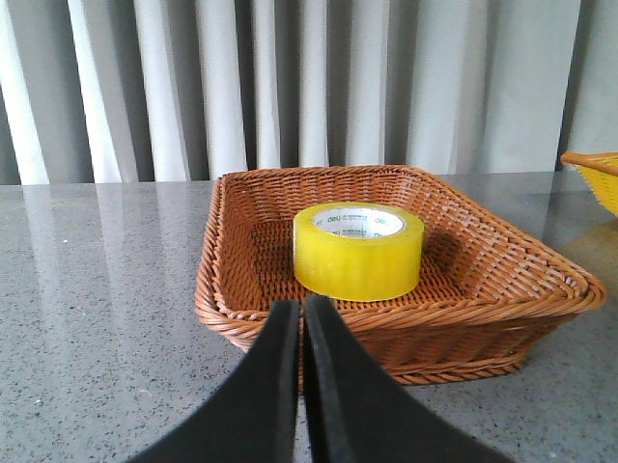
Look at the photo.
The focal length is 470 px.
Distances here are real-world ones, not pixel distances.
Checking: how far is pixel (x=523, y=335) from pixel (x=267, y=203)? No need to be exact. about 33 cm
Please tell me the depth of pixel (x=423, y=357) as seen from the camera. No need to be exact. about 29 cm
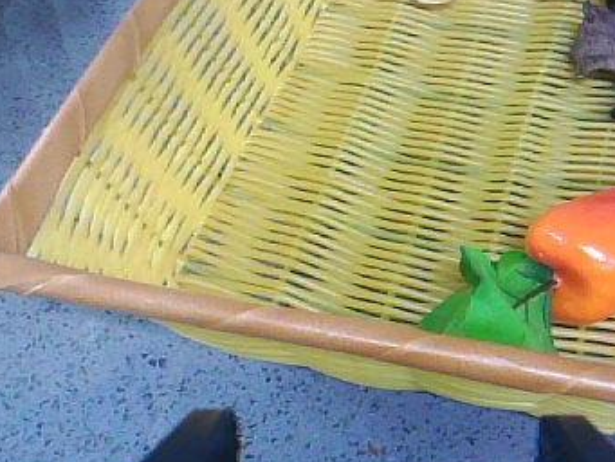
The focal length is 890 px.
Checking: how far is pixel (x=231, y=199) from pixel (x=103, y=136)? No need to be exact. about 7 cm
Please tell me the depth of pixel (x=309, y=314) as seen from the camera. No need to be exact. about 23 cm
